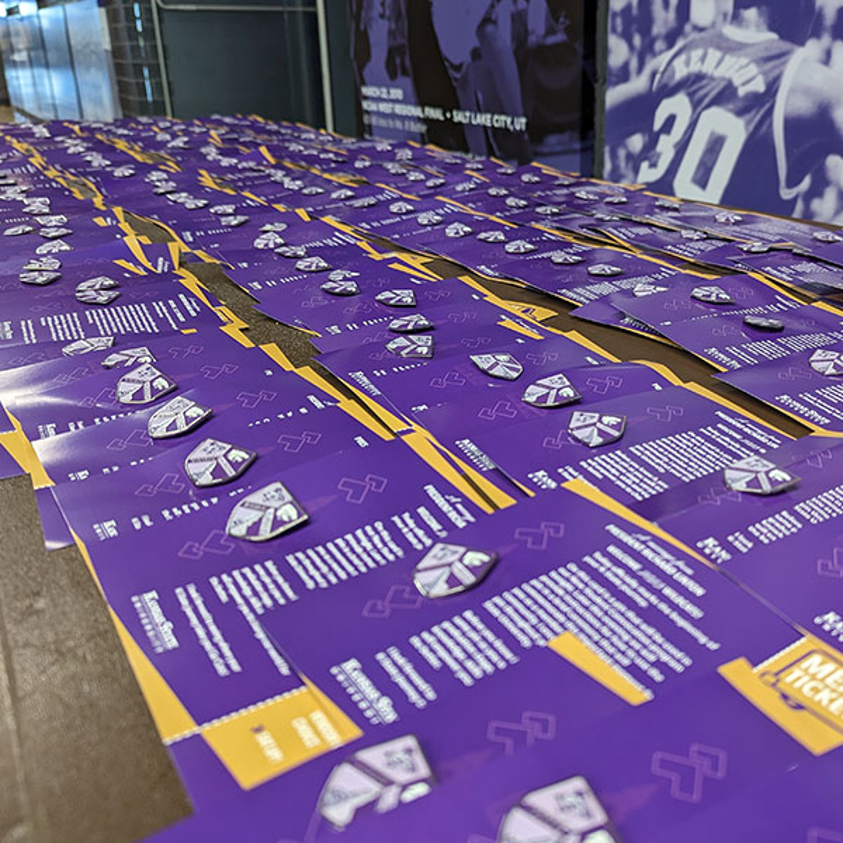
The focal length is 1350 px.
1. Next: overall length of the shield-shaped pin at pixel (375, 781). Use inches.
1.1 in
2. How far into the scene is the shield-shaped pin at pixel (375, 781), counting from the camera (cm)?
33.1 cm
